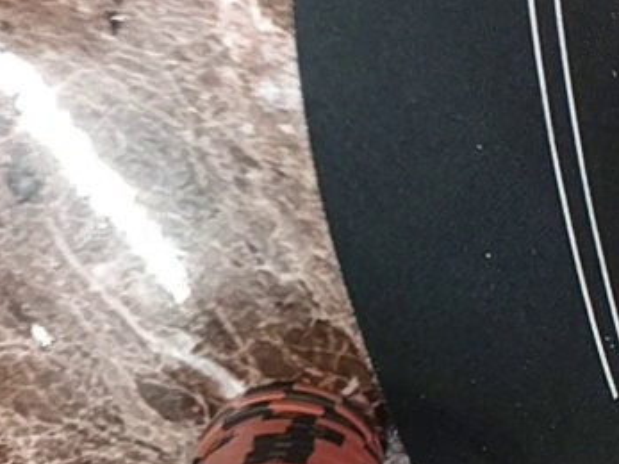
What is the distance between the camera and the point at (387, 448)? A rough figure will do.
Estimated at 122 millimetres.
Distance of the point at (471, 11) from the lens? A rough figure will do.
Looks like 107 millimetres.
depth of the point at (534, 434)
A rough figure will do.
Close to 118 millimetres.
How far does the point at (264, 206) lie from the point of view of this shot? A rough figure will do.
Approximately 116 millimetres.
